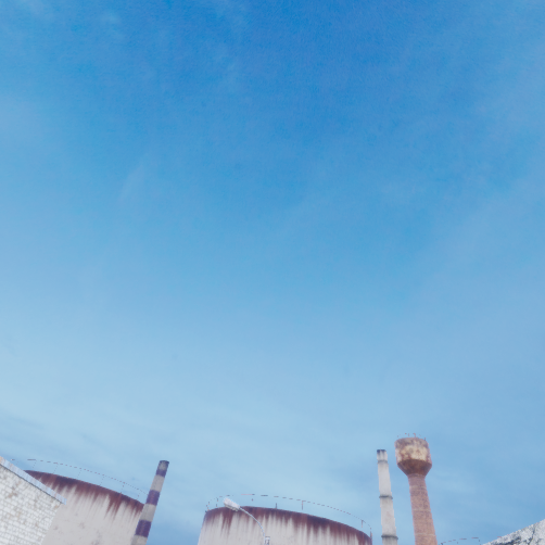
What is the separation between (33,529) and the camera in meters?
24.1

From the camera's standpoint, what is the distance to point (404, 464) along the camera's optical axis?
75.8 meters

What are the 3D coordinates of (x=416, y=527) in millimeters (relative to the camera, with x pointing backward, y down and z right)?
(-67441, 52186, 28878)

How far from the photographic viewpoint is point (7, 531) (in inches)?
854

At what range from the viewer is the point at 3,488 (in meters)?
21.4

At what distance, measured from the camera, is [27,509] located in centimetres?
2348

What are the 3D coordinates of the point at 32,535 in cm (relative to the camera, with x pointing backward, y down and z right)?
(-2397, 2014, -1831)

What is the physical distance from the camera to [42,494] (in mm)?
24986

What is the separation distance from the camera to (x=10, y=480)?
21881mm

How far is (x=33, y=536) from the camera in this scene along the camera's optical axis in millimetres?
24075

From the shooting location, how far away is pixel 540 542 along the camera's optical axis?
6.38m
